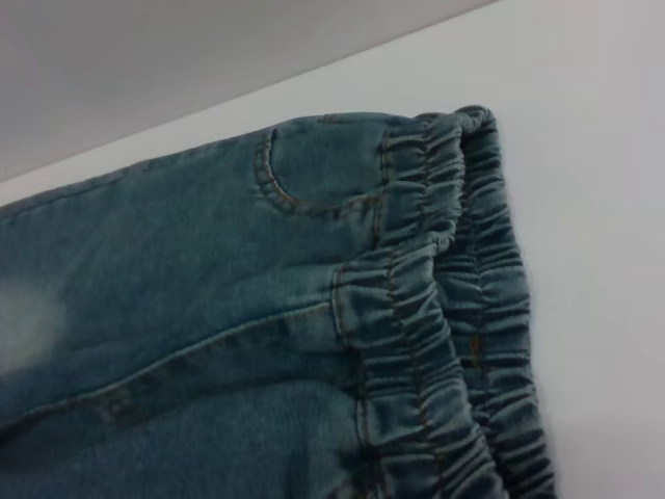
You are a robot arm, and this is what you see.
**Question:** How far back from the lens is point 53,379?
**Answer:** I'd estimate 308 millimetres.

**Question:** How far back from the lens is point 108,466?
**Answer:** I'd estimate 282 millimetres.

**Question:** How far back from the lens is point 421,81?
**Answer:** I'd estimate 355 millimetres.

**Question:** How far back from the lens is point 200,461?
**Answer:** I'd estimate 264 millimetres.

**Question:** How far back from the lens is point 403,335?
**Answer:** I'd estimate 246 millimetres.

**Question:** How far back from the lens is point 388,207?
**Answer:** I'd estimate 298 millimetres.

